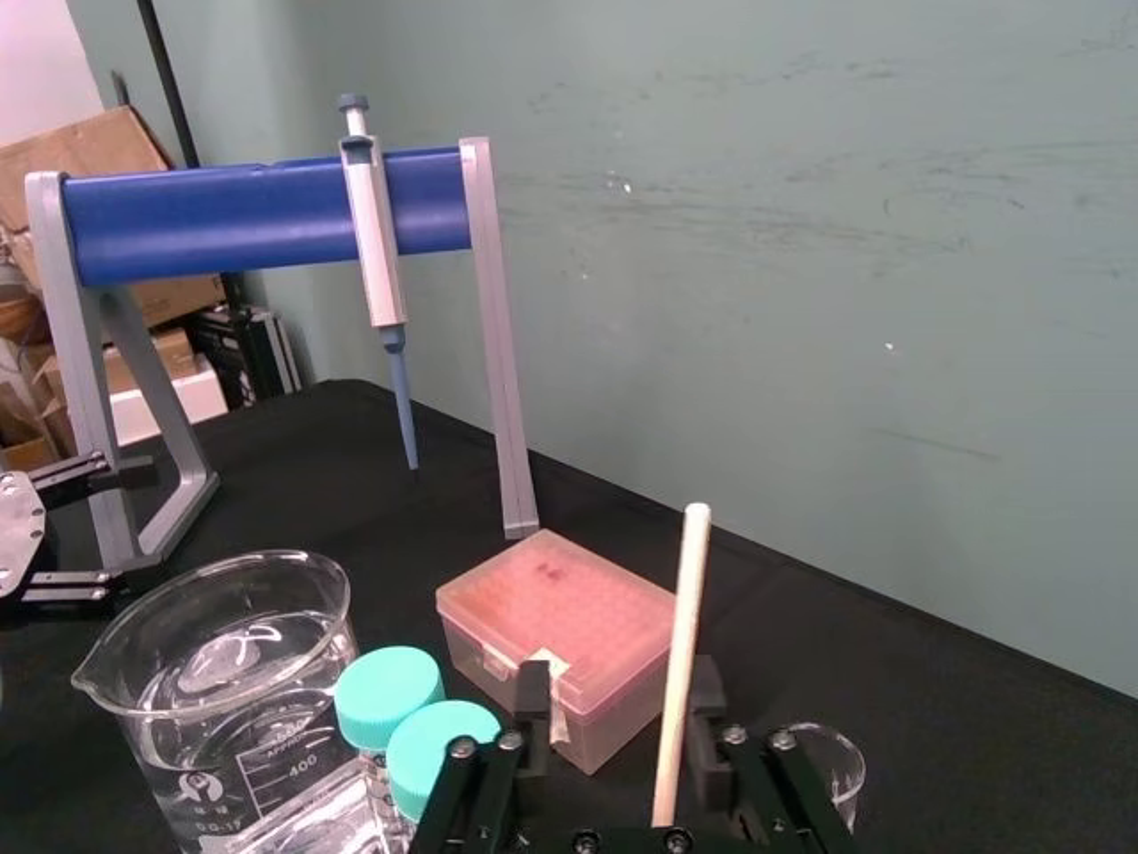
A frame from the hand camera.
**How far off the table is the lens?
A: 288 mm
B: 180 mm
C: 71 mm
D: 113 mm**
A

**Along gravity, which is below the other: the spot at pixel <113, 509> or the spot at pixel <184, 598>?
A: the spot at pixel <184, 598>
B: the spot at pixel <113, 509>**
B

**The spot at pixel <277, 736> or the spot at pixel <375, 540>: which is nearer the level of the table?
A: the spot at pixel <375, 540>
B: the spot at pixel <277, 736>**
A

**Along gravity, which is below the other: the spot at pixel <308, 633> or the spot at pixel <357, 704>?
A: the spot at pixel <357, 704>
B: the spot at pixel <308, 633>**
B

